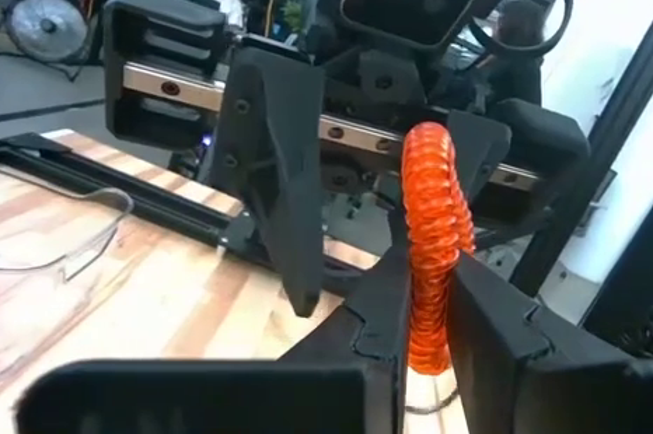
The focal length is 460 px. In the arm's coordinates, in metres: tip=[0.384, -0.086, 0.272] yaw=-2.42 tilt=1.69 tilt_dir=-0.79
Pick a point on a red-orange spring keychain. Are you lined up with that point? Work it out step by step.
Red-orange spring keychain: pixel (437, 214)
Going straight down, the gripper lands at: (428, 270)
Gap right in the image ≈ -0.005 m
Gap up in the image ≈ -0.010 m, after correcting for the viewing angle (in raw pixels, the point is above the landing spot)
Image right, in the arm's axes = (cos(yaw), sin(yaw)) = (cos(-2.42), sin(-2.42)) = (-0.751, -0.661)
Image up, in the arm's axes = (-sin(yaw), cos(yaw)) = (0.661, -0.751)
Move = gap right × image right + gap up × image up = -0.005 × (-0.751, -0.661) + (-0.010) × (0.661, -0.751) = (-0.003, 0.011) m
Target = tip + move = (0.384, -0.086) + (-0.003, 0.011) = (0.381, -0.075) m
Distance to move = √((-0.003)² + 0.011²) = 0.011 m
Lined up (within 0.02 m)? 0.011 < 0.02, so yes
